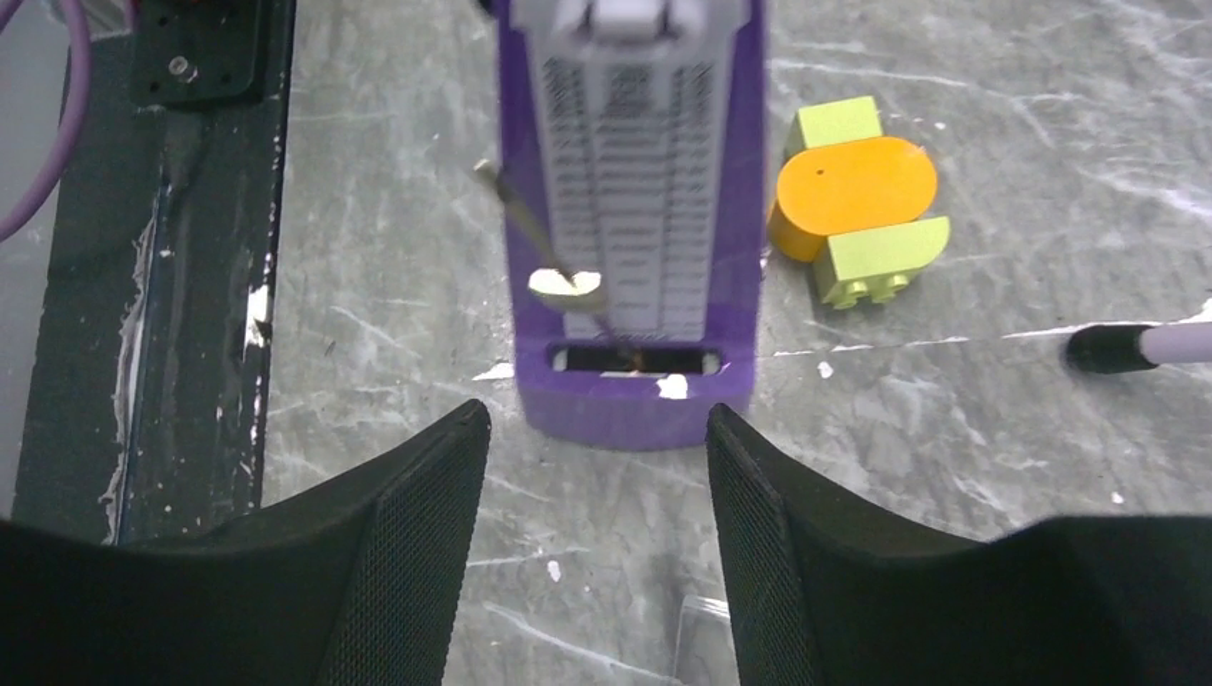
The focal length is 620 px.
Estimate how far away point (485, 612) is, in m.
0.258
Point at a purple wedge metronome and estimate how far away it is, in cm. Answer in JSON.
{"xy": [633, 75], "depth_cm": 9.5}
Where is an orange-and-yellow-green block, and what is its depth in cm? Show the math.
Pixel: (856, 186)
Endpoints: (789, 133), (916, 272)
Span in the image = √((916 − 789)² + (272 − 133)²) = 188 px
Actual span ≈ 8.1 cm
Depth = focal length × actual span / span in the image = 620 × 8.1 / 188 = 26.7 cm
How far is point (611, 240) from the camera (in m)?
0.142
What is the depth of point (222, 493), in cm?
28.0
